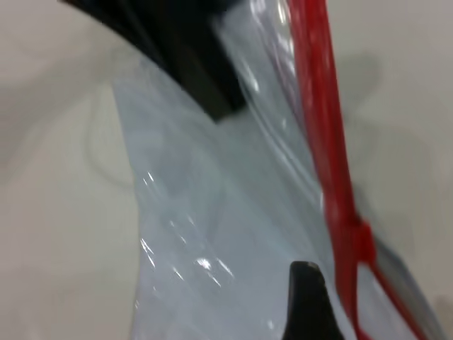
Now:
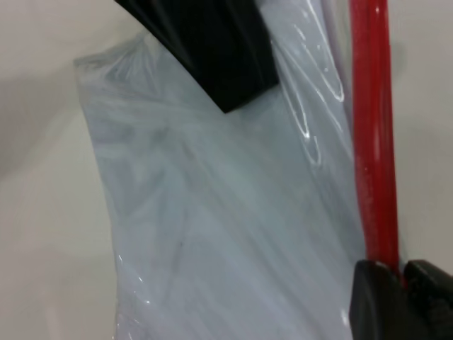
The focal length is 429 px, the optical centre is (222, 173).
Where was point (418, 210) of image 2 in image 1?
[397, 219]
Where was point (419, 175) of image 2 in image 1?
[397, 182]
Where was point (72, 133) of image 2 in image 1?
[46, 147]
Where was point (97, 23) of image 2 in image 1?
[69, 31]
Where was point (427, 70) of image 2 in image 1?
[403, 74]
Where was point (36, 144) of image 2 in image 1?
[10, 159]
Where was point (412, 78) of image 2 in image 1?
[388, 82]
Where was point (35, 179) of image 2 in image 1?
[9, 195]
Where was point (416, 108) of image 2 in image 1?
[393, 113]
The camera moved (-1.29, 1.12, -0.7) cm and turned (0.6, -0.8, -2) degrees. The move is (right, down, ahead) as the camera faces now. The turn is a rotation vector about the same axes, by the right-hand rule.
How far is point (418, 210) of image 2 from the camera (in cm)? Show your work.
In image 1: (397, 219)
Lens distortion: small
Corrected for the turn = (397, 219) rotated by (-0.6, 0.8, 2) degrees = (402, 230)
Disparity in y = 230 - 210 = 20 px
Pixels from centre = 230 - 173 = 57 px
Depth = (focal length · move down - pixels from centre · move ahead) / disparity = (429 · 1.12 - 57 · (-0.7)) / 20 = (480.48 - (-39.9)) / 20 = 520.38 / 20 = 26.0 cm
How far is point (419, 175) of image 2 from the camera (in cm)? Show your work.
In image 1: (397, 182)
Lens distortion: small
Corrected for the turn = (397, 182) rotated by (-0.6, 0.8, 2) degrees = (404, 193)
Disparity in y = 193 - 175 = 18 px
Pixels from centre = 193 - 173 = 20 px
Depth = (focal length · move down - pixels from centre · move ahead) / disparity = (429 · 1.12 - 20 · (-0.7)) / 18 = (480.48 - (-14)) / 18 = 494.48 / 18 = 27.5 cm
